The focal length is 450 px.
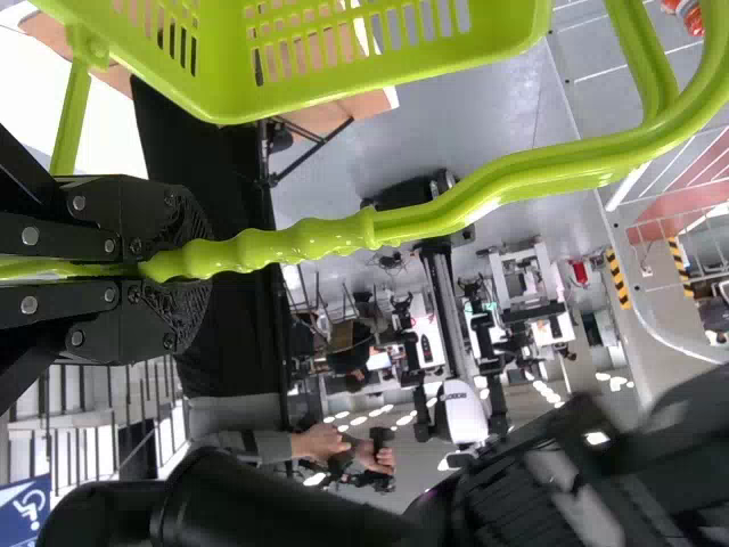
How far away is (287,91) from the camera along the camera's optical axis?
1.105 ft

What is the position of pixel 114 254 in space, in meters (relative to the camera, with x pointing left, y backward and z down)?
(0.086, -0.153, -0.005)

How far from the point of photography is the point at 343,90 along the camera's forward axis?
1.075 feet

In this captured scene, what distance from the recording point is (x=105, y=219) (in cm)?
15.1

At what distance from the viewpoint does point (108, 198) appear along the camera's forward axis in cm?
15.2

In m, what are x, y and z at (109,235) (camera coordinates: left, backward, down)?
(0.086, -0.151, -0.012)

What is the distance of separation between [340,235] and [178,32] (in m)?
0.235

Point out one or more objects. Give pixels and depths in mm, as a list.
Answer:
- green basket [399,68]: 317 mm

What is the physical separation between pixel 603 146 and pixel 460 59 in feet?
0.641

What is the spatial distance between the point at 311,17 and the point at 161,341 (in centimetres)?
26.5

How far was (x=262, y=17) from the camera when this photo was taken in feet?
1.097

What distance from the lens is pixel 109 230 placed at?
0.497 ft

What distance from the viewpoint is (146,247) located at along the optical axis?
16.5 centimetres

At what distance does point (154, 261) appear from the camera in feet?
0.542
